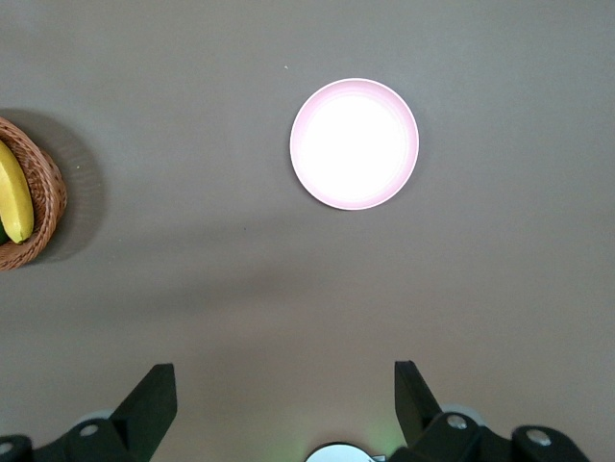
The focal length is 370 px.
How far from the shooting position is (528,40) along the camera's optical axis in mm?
558

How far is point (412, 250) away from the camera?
0.625 meters

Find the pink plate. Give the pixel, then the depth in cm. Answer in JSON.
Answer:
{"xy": [355, 143], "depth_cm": 58.4}

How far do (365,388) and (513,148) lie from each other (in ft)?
1.584

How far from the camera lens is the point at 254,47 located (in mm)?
565

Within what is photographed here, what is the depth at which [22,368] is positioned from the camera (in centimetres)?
67.8

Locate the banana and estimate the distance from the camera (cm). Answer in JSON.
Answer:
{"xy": [13, 196], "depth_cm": 55.6}

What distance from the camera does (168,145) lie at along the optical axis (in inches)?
23.49

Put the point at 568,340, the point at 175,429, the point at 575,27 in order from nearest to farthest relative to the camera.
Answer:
the point at 575,27, the point at 568,340, the point at 175,429

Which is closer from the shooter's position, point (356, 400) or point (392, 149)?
point (392, 149)

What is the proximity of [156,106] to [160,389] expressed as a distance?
55.2 cm

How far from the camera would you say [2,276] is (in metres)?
0.644

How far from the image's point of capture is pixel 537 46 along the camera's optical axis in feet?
1.836

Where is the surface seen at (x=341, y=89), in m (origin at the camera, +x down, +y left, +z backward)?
(-0.218, -0.048, -0.564)

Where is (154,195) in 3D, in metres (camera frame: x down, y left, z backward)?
(-0.061, 0.257, -0.613)

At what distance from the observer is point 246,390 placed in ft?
2.238

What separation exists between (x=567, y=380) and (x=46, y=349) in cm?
95.0

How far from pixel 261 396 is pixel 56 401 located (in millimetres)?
388

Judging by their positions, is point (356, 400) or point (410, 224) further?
point (356, 400)
